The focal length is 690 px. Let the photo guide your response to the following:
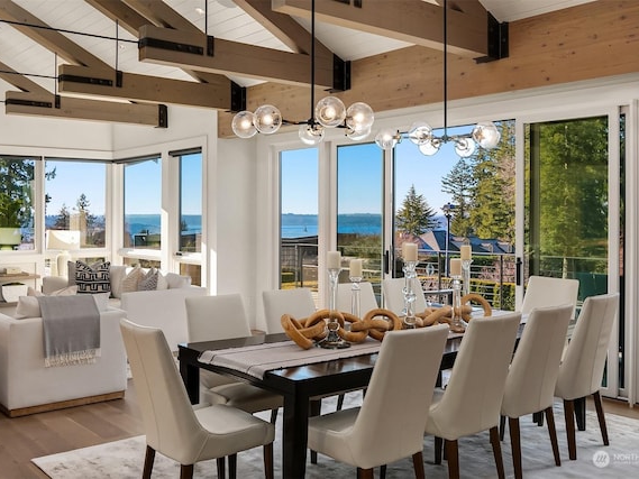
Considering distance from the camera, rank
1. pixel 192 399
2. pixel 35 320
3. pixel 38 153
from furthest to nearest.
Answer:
pixel 38 153 > pixel 35 320 > pixel 192 399

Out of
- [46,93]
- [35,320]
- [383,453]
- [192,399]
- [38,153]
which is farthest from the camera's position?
[38,153]

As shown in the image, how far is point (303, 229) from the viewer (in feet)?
25.6

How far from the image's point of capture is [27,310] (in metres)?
4.71

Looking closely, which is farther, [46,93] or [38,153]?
[38,153]

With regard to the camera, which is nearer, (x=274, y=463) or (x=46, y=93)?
(x=274, y=463)

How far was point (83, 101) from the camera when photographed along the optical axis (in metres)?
8.22

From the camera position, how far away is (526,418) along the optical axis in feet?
15.1

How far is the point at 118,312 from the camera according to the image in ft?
16.6

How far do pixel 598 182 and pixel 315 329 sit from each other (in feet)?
8.66

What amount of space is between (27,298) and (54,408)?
2.63 ft

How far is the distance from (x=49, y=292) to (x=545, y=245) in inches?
216

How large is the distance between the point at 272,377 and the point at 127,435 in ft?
5.64

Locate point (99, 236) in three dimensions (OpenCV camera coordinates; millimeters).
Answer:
(-3378, -52, 10549)

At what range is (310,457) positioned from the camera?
3.83 m

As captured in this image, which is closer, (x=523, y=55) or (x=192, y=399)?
(x=192, y=399)

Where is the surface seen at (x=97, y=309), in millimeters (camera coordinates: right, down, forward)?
(-1596, 500, 4935)

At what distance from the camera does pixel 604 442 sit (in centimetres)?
404

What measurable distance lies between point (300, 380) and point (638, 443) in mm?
2367

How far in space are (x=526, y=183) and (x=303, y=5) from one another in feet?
7.85

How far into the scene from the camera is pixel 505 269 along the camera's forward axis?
6.94 meters

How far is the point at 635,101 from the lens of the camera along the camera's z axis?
4.73 meters

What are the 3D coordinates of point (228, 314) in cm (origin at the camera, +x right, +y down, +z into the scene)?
(-55, 45, 413)
